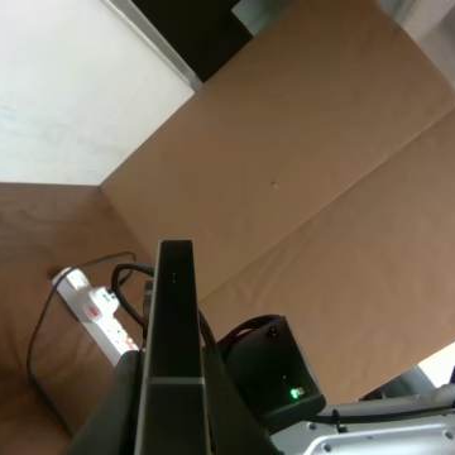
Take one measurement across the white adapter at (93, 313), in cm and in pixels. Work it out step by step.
True span ≈ 6.6 cm
Edges: (82, 323), (115, 298)
Apparent span = √((115 − 82)² + (323 − 298)²) = 41 px
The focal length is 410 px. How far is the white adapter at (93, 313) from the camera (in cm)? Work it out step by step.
Distance = focal length × true span / apparent span = 410 × 6.6 / 41 = 66.0 cm
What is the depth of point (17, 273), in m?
0.622
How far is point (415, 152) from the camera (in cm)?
86.7
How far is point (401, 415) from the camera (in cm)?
32.3
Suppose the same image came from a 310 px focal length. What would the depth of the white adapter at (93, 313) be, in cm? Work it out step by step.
Distance = focal length × true span / apparent span = 310 × 6.6 / 41 = 49.9 cm
